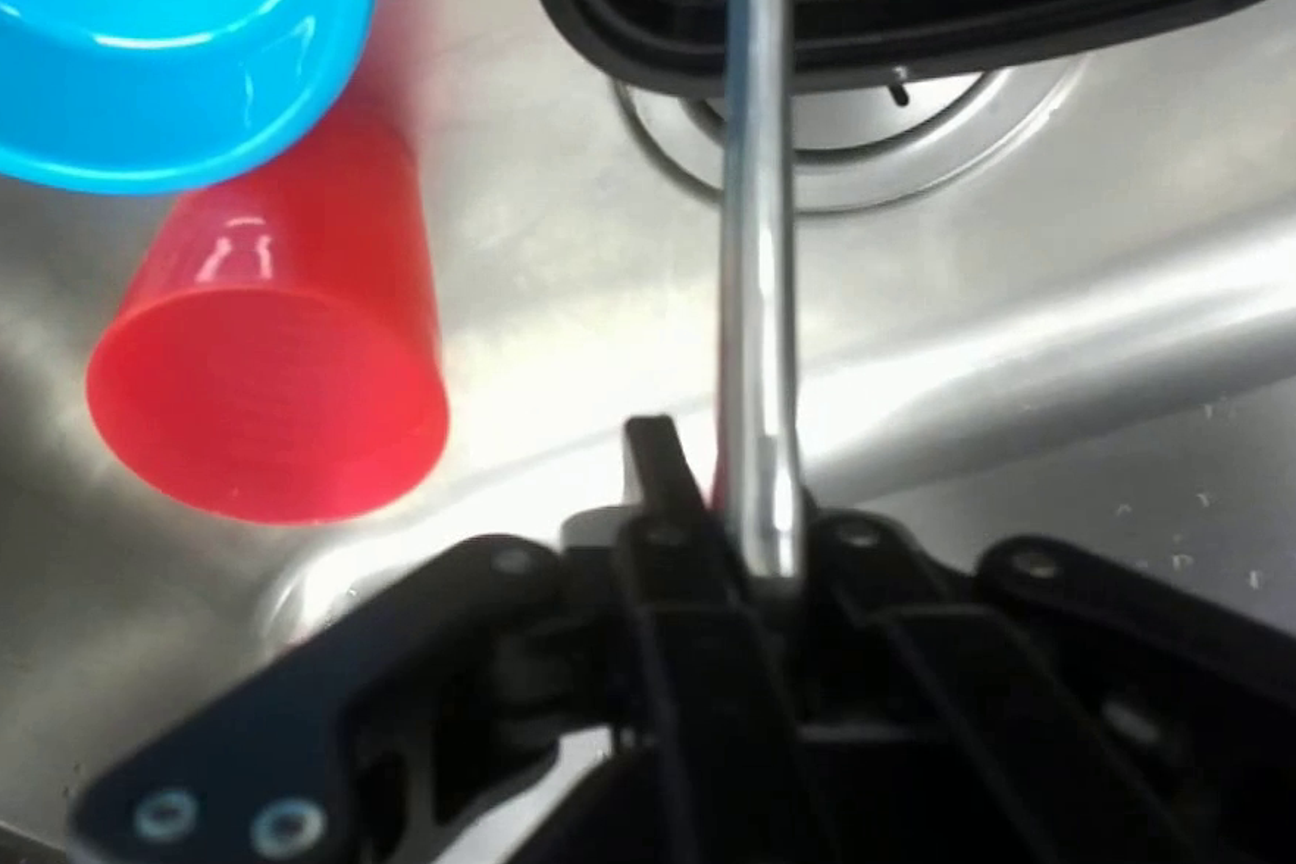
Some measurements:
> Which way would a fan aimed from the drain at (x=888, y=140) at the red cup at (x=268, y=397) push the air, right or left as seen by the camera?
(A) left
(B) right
A
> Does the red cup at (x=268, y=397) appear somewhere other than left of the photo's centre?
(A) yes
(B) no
B
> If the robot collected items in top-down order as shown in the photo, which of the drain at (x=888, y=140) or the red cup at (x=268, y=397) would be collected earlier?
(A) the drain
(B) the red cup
A
